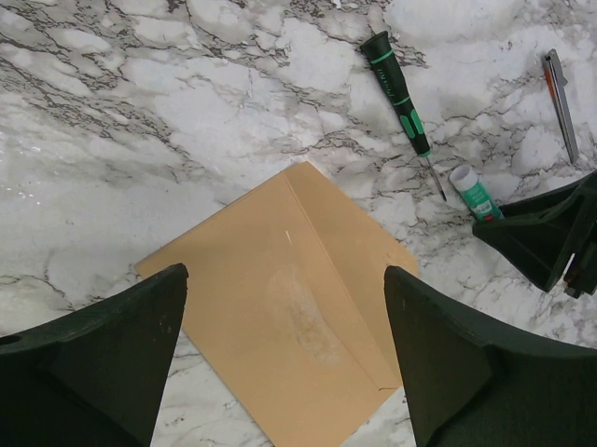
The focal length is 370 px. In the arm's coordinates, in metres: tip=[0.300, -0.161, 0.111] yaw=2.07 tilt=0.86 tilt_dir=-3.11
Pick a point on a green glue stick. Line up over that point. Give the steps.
Green glue stick: pixel (463, 177)
Spot straight below the gripper: (221, 240)
Error right in the picture ≈ 0.210 m
Error up in the picture ≈ 0.040 m
Picture right, in the arm's axes = (cos(yaw), sin(yaw)) = (cos(2.07), sin(2.07)) = (-0.479, 0.878)
Picture up, in the arm's axes = (-sin(yaw), cos(yaw)) = (-0.878, -0.479)
Move = error right × picture right + error up × picture up = 0.210 × (-0.479, 0.878) + 0.040 × (-0.878, -0.479) = (-0.136, 0.165) m
New position = tip + move = (0.300, -0.161) + (-0.136, 0.165) = (0.164, 0.004) m
Length of the move = √((-0.136)² + 0.165²) = 0.214 m
Already lined up (within 0.02 m)? 0.214 ≥ 0.02, so no
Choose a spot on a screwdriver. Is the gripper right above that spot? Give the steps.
Screwdriver: pixel (378, 50)
Spot straight below the gripper: (221, 240)
Error right in the picture ≈ 0.109 m
Error up in the picture ≈ 0.126 m
Picture right, in the arm's axes = (cos(yaw), sin(yaw)) = (cos(2.07), sin(2.07)) = (-0.479, 0.878)
Picture up, in the arm's axes = (-sin(yaw), cos(yaw)) = (-0.878, -0.479)
Move = error right × picture right + error up × picture up = 0.109 × (-0.479, 0.878) + 0.126 × (-0.878, -0.479) = (-0.163, 0.035) m
New position = tip + move = (0.300, -0.161) + (-0.163, 0.035) = (0.137, -0.126) m
Length of the move = √((-0.163)² + 0.035²) = 0.167 m
Lined up (within 0.02 m)? 0.167 ≥ 0.02, so no
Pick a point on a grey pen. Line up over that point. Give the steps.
Grey pen: pixel (556, 81)
Spot straight below the gripper: (221, 240)
Error right in the picture ≈ 0.334 m
Error up in the picture ≈ 0.134 m
Picture right, in the arm's axes = (cos(yaw), sin(yaw)) = (cos(2.07), sin(2.07)) = (-0.479, 0.878)
Picture up, in the arm's axes = (-sin(yaw), cos(yaw)) = (-0.878, -0.479)
Move = error right × picture right + error up × picture up = 0.334 × (-0.479, 0.878) + 0.134 × (-0.878, -0.479) = (-0.278, 0.229) m
New position = tip + move = (0.300, -0.161) + (-0.278, 0.229) = (0.022, 0.068) m
Length of the move = √((-0.278)² + 0.229²) = 0.360 m
Already lined up (within 0.02 m)? 0.360 ≥ 0.02, so no
